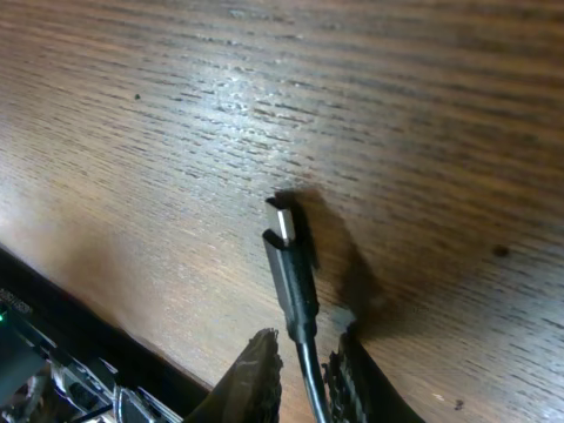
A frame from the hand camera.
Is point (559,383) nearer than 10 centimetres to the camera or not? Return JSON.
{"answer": true}
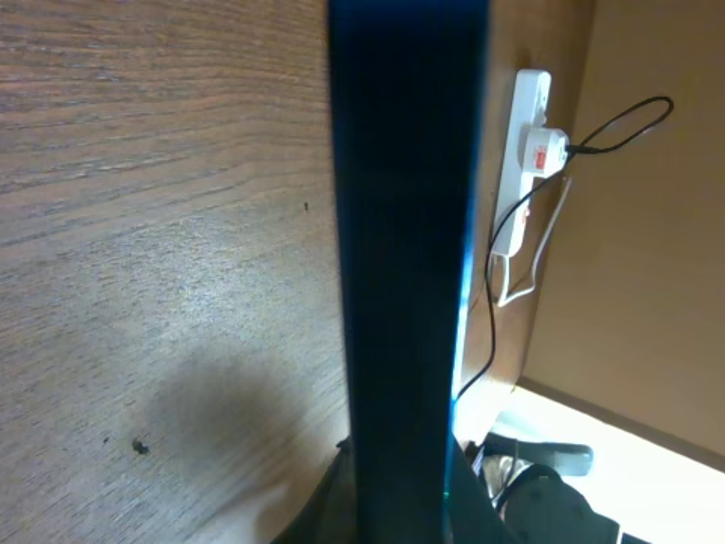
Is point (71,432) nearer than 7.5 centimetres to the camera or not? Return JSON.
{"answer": false}
